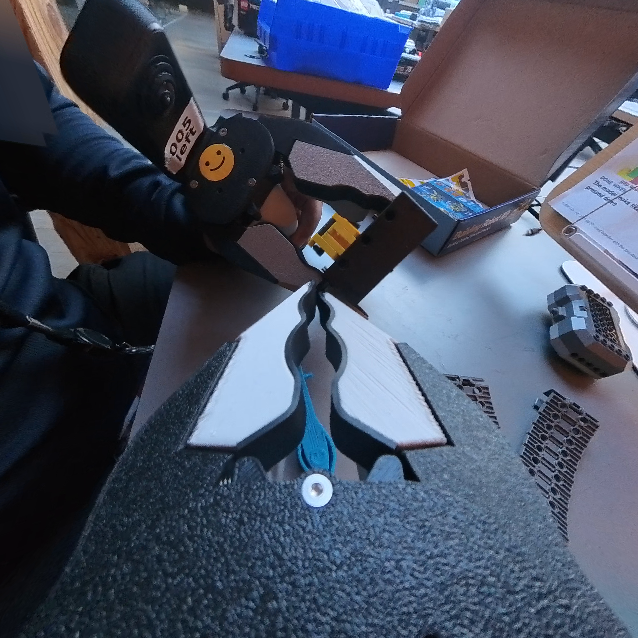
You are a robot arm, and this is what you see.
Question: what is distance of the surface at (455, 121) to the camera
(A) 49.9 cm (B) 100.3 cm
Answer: A

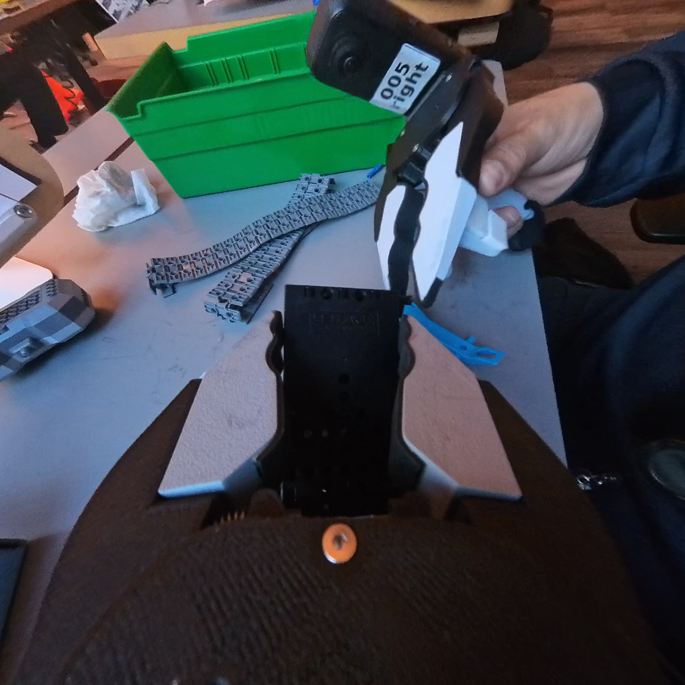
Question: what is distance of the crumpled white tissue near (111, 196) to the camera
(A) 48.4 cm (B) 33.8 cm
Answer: B

